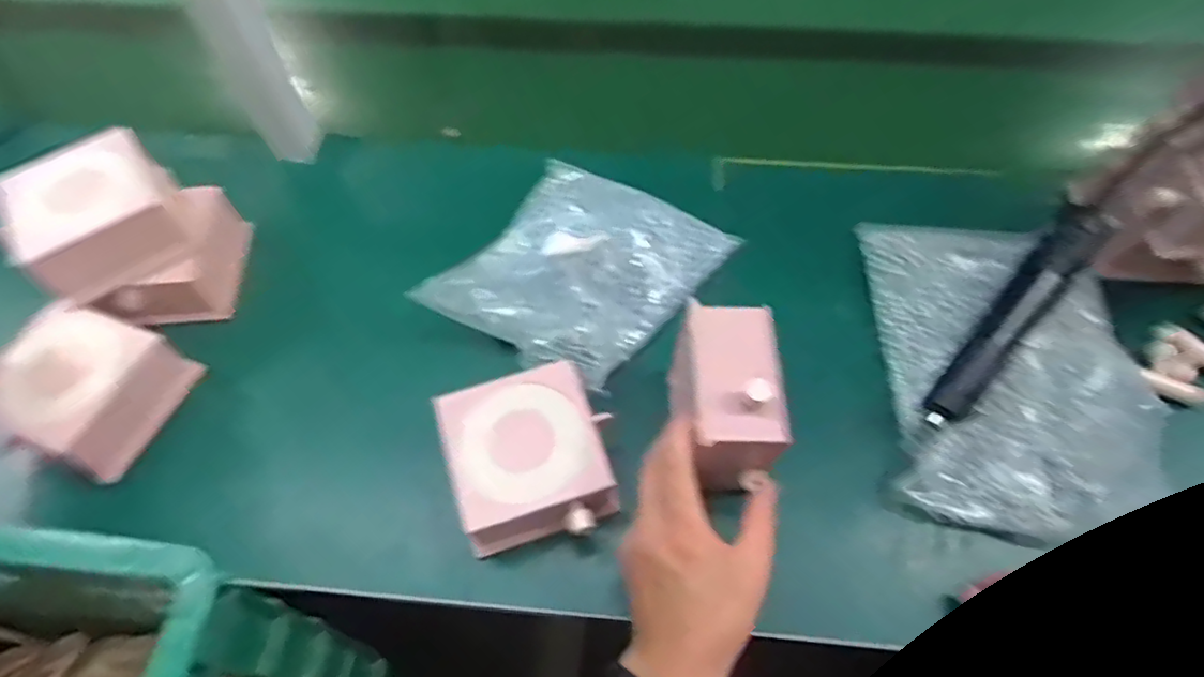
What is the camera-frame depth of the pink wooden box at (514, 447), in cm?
48.5
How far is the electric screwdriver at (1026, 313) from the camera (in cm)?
51.5
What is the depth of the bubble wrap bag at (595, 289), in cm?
57.3
